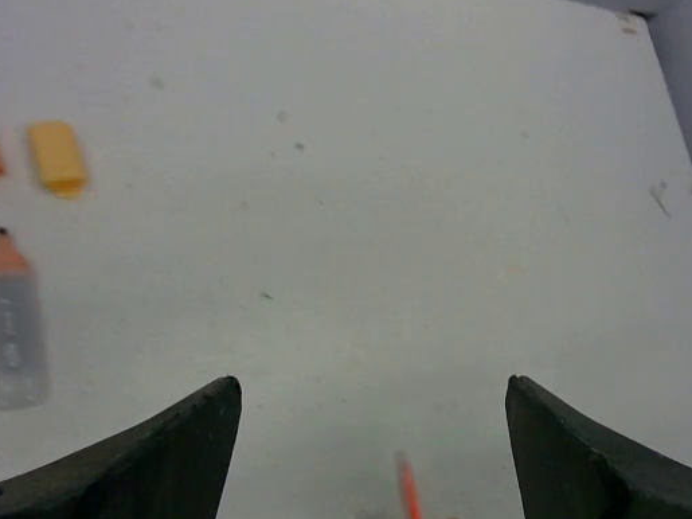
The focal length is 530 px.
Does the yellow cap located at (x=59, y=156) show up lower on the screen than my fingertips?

No.

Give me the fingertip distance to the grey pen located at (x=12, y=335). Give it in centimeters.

My estimate: 26.3 centimeters.

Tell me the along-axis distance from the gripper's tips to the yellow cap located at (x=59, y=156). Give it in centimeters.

Something like 19.6 centimeters.

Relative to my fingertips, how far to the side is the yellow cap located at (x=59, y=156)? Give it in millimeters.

202 millimeters to the left or so.

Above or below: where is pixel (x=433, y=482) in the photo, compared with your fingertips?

In the photo, pixel (x=433, y=482) is below the fingertips.

